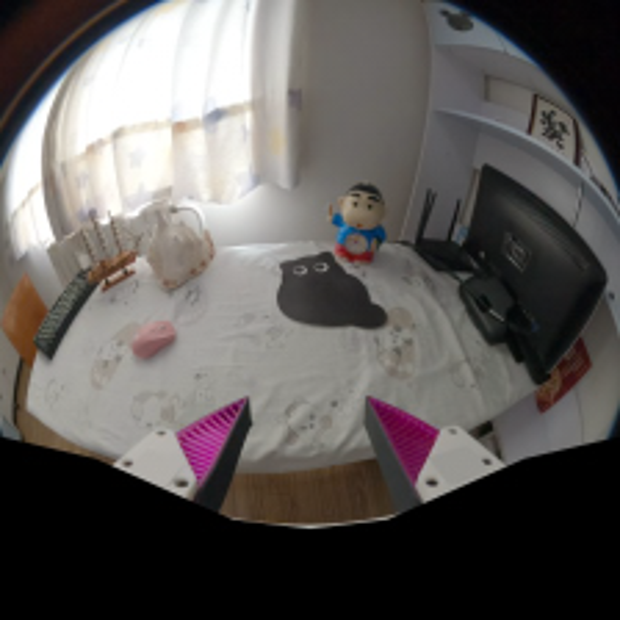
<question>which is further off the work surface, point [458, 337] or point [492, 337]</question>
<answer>Point [492, 337].</answer>
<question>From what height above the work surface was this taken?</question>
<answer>About 34.4 cm.</answer>
